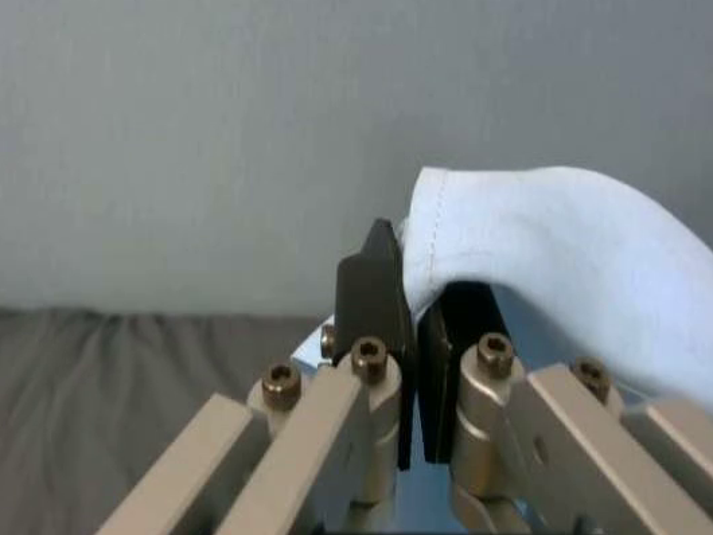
farther from camera: pixel (553,7) than pixel (106,241)? Yes or no?
no
does pixel (572,510) sit further than 5 in away from the lens
Yes or no?
no
Is pixel (230,288) at a shallower depth than pixel (135,53)? Yes or no?
no
How far is pixel (135,53) located from pixel (572,510)? Tell me briefly.
distance from pixel (135,53) to pixel (572,510) is roughly 15.2 in
What's the distance to pixel (167,432) from the camera position? Tell me briefly.
In this image, the depth of pixel (167,432) is roughly 17.8 in.
